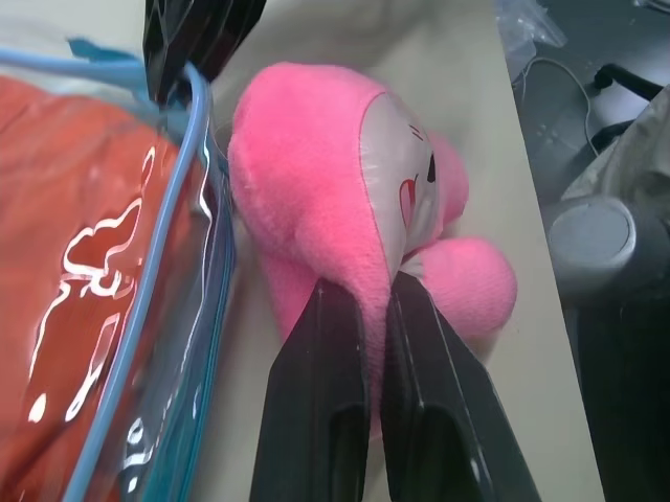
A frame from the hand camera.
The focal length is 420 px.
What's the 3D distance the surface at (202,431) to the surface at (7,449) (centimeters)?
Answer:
4.2cm
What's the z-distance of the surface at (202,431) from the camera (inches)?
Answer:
4.4in
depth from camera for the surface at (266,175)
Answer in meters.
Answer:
0.097m
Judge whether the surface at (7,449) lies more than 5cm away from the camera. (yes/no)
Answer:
yes
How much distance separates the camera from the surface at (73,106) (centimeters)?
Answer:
13.5cm
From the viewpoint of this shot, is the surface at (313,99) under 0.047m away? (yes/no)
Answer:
no
